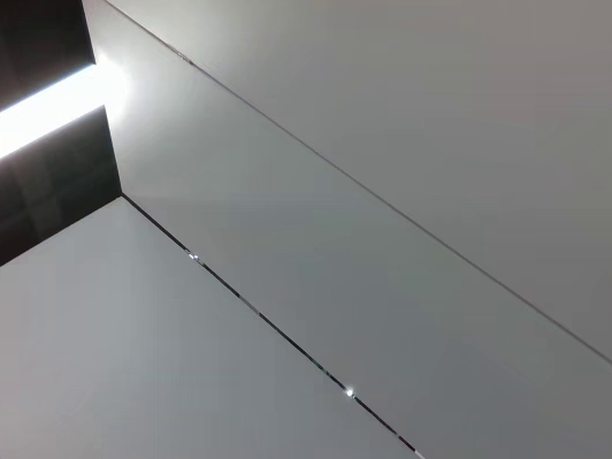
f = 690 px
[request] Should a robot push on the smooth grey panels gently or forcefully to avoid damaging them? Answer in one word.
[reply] Gently
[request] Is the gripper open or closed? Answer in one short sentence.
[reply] No gripper can be clearly made out in the photo, so it isn't possible to tell.
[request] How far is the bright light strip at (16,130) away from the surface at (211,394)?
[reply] 1.08m.
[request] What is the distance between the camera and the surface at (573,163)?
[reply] 0.50m.
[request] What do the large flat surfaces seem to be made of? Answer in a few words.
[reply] Smooth painted or laminated panels, though the exact material is unclear
